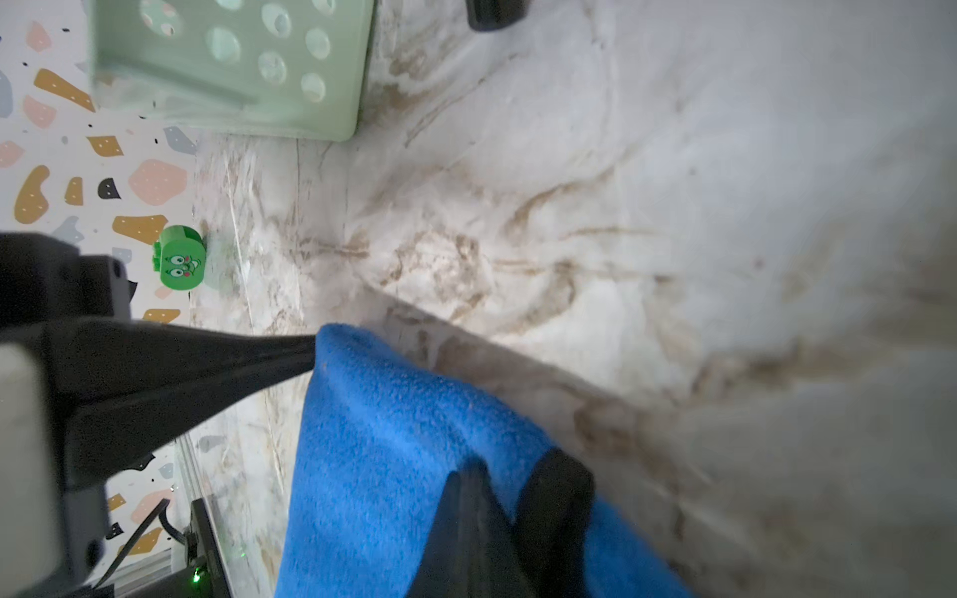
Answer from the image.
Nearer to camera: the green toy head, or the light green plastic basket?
The light green plastic basket
